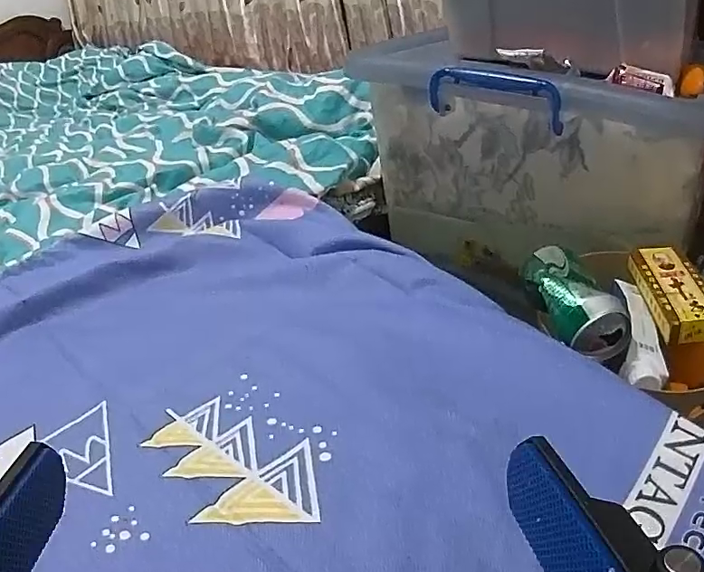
<question>How far are point (84, 357) and point (234, 119) from each other (cm)? No need to be exact. Tell me briefly.</question>
<answer>Just about 67 cm.</answer>
<question>How far is point (6, 4) to point (182, 445) (cm)? No need to be exact. Tell me briefly.</question>
<answer>The distance is about 244 cm.</answer>
<question>Quick one: depth of point (689, 12) (cm)? No need to be exact. Tell me briefly.</question>
<answer>Point (689, 12) sits about 48 cm away.</answer>
<question>distance from camera to point (403, 135) (cm)? No need to be exact. Tell me briefly.</question>
<answer>68 cm.</answer>
<question>For this image, is point (483, 22) less than 40 cm away from the camera? Return a boolean.</question>
<answer>False</answer>
<question>How far does point (689, 12) sit from point (403, 135) (cm)? No need to be exact. Tell me briefly.</question>
<answer>The distance is about 39 cm.</answer>
<question>Is distance camera to point (84, 357) smaller than 100 cm? Return a boolean.</question>
<answer>True</answer>
<question>In terms of distance from the camera, does point (182, 445) exceed point (234, 119)? Return a boolean.</question>
<answer>False</answer>
